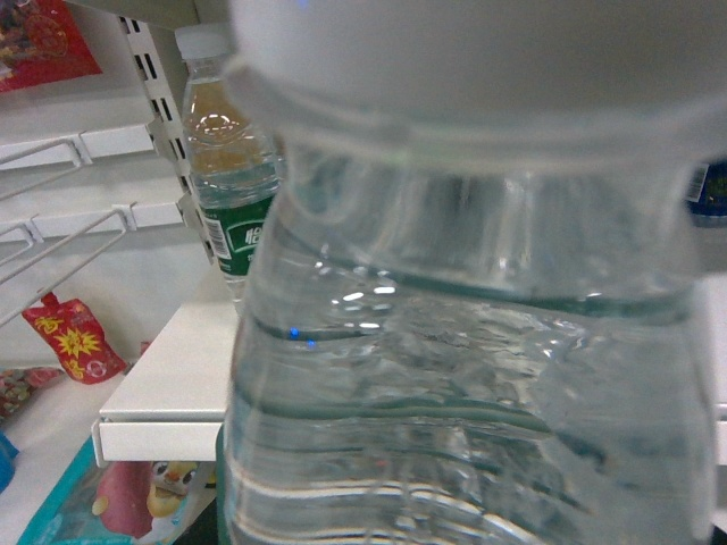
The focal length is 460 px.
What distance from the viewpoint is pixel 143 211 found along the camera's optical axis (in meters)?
0.598

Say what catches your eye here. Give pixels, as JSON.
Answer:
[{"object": "clear ribbed water bottle", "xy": [454, 376]}]

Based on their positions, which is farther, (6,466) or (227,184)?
(6,466)

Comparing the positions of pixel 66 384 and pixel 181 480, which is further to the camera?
pixel 66 384

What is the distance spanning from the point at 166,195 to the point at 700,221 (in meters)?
0.621

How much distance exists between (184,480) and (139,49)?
19.66 inches

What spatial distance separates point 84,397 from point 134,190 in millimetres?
352

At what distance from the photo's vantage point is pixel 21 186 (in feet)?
2.018

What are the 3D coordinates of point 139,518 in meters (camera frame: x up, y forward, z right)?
(-0.250, 0.478, -0.247)

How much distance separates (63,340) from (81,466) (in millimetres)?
223

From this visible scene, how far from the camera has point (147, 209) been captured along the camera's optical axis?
23.48 inches

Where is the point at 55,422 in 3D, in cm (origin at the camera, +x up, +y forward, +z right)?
(-21.1, 67.7, -47.6)

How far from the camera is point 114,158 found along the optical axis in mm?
589

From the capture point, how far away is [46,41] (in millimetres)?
502

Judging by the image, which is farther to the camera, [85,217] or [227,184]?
[85,217]

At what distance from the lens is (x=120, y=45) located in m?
0.518

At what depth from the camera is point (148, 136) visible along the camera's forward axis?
54.0cm

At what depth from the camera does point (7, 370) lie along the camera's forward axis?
0.721 m
